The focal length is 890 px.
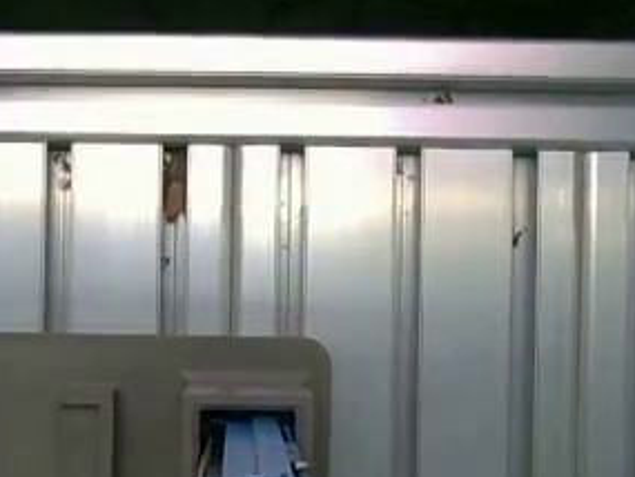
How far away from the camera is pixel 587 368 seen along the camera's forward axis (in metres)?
0.31

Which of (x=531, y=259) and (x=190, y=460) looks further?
(x=531, y=259)

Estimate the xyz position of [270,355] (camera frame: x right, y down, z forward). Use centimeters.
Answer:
(-1.6, 3.9, 29.5)

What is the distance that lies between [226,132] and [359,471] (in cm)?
12.5

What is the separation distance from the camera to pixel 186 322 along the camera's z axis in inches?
11.79

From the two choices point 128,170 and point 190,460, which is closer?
point 190,460

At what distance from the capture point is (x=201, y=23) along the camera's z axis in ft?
3.65

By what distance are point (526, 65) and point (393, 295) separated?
0.297 feet

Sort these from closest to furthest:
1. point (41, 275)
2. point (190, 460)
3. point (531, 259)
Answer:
point (190, 460) < point (41, 275) < point (531, 259)

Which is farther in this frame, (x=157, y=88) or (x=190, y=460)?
(x=157, y=88)

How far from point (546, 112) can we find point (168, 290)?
14.4 cm

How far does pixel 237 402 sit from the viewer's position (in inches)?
10.17

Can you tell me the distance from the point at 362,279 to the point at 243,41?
91 mm

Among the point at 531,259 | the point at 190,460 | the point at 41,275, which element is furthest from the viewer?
the point at 531,259

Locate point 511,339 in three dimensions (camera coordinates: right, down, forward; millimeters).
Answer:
(66, 35, 312)

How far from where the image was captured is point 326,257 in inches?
12.05

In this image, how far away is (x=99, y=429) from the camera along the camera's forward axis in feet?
0.92

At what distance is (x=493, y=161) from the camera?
31.4 cm

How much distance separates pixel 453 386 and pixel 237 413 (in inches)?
3.34

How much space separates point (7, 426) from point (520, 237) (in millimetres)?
186

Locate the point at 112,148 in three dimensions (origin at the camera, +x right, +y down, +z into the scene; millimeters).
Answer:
(-71, -31, 301)

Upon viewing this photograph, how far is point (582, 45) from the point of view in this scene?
0.32 metres

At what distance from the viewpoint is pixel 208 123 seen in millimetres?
304
